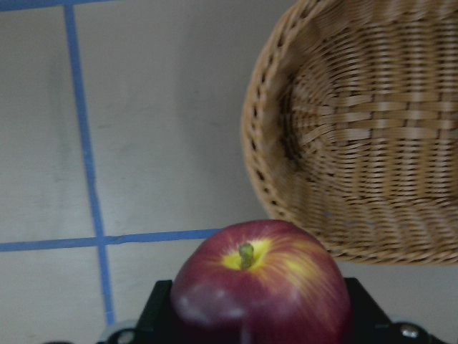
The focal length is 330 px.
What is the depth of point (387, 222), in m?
0.311
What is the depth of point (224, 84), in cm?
32.0
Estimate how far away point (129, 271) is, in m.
0.360
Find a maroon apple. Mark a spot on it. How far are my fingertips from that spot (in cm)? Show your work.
Where the fingertips would meet: at (254, 292), depth ≈ 16.0 cm
Maroon apple: at (261, 282), depth ≈ 13.2 cm
Forward = object depth - fingertip depth = 13.2 - 16.0 = -2.8 cm
Right of the fingertips ≈ 0.1 cm
Down from the fingertips ≈ -1.4 cm
Distance = √(forward² + right² + down²) = √((-2.8)² + 0.1² + (-1.4)²) = 3.1 cm
